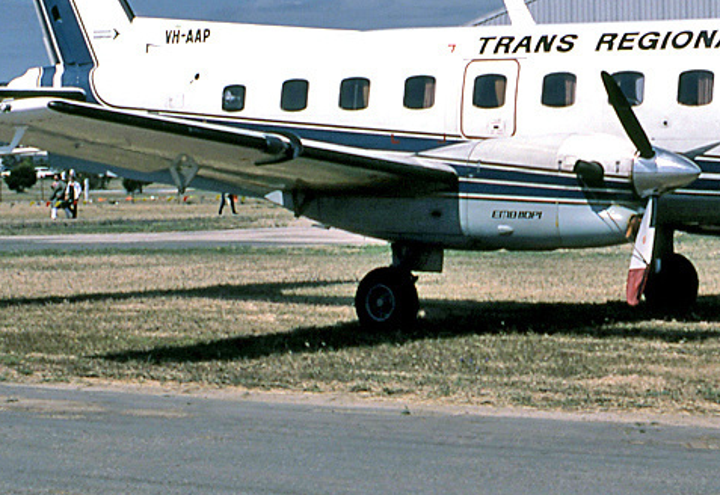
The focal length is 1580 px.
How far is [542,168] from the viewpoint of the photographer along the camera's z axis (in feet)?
57.4

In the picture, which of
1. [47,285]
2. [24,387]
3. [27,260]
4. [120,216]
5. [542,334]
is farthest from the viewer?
[120,216]

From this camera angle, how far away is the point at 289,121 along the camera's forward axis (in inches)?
816

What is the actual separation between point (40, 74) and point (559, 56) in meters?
8.48

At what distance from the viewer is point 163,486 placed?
963 cm

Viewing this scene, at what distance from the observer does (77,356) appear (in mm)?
17003

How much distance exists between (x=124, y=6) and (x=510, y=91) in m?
6.91

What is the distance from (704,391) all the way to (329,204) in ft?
22.5

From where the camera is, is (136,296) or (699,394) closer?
(699,394)

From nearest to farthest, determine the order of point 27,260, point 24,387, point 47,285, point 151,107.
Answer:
1. point 24,387
2. point 151,107
3. point 47,285
4. point 27,260

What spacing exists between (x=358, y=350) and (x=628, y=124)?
390 centimetres

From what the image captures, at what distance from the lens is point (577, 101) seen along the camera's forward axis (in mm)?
18666

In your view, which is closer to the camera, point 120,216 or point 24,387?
point 24,387

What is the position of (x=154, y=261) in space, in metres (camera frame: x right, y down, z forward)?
(-4.15, 0.28, 32.64)

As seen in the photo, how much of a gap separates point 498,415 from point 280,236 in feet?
105

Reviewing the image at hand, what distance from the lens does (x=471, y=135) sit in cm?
1903

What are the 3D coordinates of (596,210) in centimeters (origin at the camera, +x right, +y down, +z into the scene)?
(259, -40, 1711)

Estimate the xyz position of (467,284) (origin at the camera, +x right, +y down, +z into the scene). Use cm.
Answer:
(173, 60, 2543)

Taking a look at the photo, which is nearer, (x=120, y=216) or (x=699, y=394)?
(x=699, y=394)

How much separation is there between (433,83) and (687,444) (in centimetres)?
943

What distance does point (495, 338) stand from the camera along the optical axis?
697 inches

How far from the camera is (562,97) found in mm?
18757

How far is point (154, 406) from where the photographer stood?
13305mm
